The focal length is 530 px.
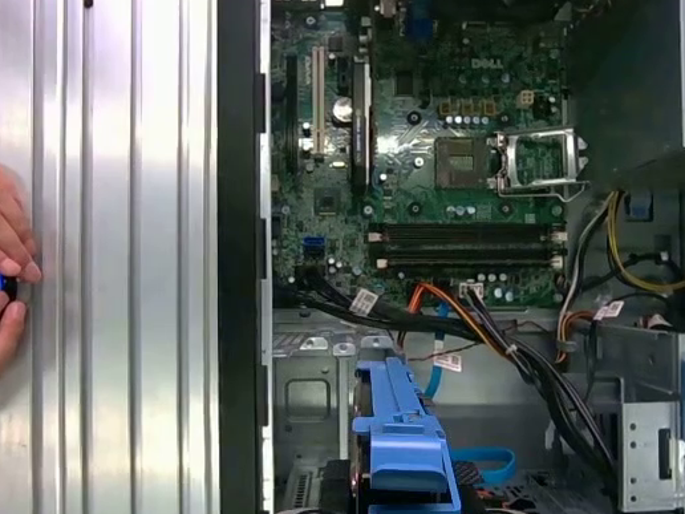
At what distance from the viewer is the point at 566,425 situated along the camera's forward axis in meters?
0.32

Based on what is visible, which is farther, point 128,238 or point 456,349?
point 128,238

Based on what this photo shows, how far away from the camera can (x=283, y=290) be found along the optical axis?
0.39 metres

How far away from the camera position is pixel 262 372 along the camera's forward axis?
0.892 feet

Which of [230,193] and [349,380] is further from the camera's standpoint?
[349,380]

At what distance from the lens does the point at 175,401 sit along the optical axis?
1.435 ft

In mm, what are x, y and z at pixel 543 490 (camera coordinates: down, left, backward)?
(189, -163, -410)

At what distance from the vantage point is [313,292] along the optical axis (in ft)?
1.26

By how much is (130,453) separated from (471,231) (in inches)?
13.24

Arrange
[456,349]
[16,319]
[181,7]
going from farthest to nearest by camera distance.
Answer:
[181,7] > [16,319] > [456,349]

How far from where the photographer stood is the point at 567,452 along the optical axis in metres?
0.38

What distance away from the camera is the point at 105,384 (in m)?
0.44

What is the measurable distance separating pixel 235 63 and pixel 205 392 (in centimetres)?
27.4

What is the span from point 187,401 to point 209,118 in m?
0.24

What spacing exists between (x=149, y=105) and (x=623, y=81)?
368mm

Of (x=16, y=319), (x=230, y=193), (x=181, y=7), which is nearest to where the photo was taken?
(x=230, y=193)

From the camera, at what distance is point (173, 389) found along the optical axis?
0.44 m

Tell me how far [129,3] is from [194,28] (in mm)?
59

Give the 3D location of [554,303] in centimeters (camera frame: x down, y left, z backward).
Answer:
(3.9, -17.6, -43.0)

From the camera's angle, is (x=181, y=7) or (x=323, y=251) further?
(x=181, y=7)

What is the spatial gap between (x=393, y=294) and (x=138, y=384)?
0.22m

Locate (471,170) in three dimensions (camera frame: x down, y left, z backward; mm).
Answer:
(-70, -106, -432)

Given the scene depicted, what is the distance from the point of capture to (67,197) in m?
0.45
